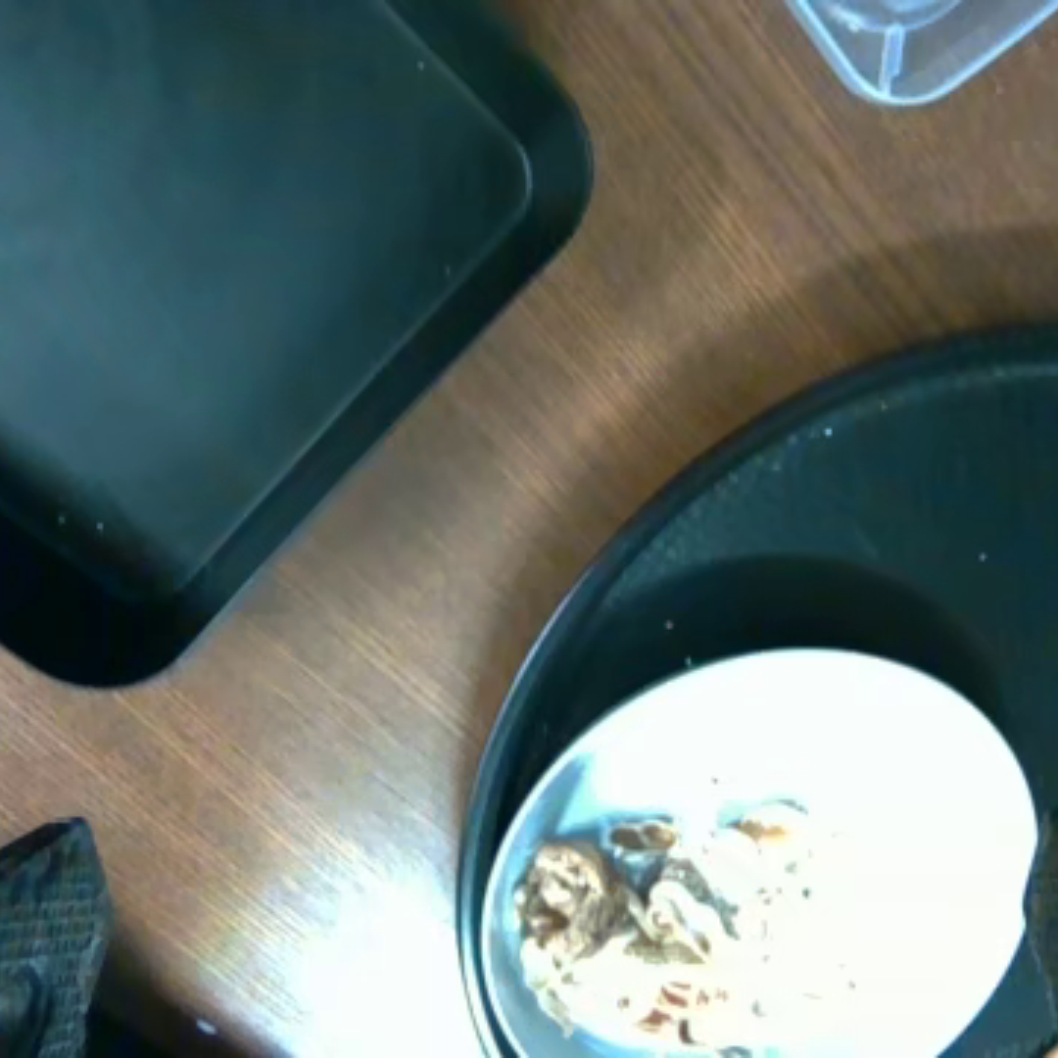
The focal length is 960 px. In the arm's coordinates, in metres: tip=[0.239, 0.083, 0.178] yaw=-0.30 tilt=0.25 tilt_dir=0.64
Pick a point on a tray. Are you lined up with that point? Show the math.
Tray: at (80, 251)
Spot straight below the gripper: (476, 483)
Gap right in the picture ≈ -0.100 m
Gap up in the picture ≈ 0.064 m
Picture right, in the arm's axes = (cos(yaw), sin(yaw)) = (cos(-0.30), sin(-0.30)) = (0.955, -0.296)
Picture up, in the arm's axes = (-sin(yaw), cos(yaw)) = (0.296, 0.955)
Move = gap right × picture right + gap up × picture up = -0.100 × (0.955, -0.296) + 0.064 × (0.296, 0.955) = (-0.077, 0.091) m
Goal = tip + move = (0.239, 0.083) + (-0.077, 0.091) = (0.162, 0.174) m
Length of the move = √((-0.077)² + 0.091²) = 0.119 m
Lined up (within 0.02 m)? 0.119 ≥ 0.02, so no
